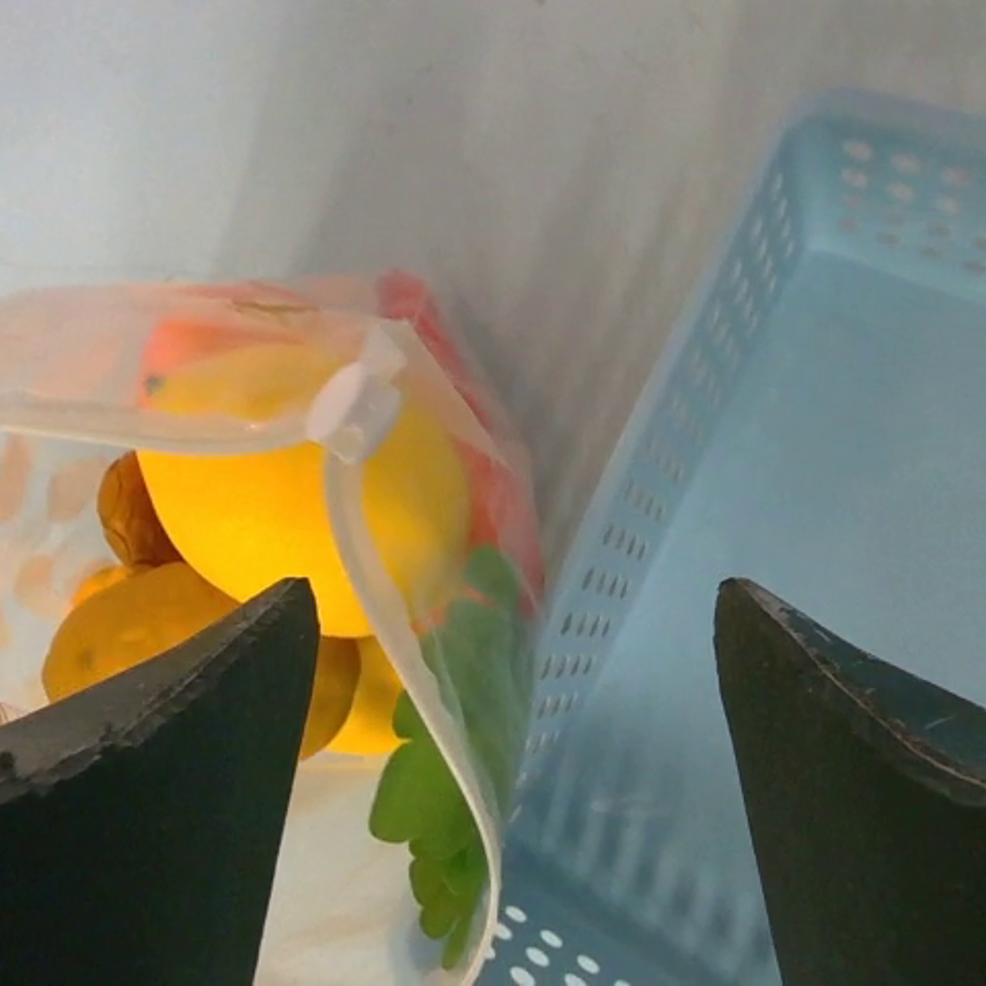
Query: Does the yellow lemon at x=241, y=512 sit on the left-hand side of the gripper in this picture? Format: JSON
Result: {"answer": true}
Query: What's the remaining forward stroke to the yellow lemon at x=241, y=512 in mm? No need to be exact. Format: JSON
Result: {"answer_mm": 45}
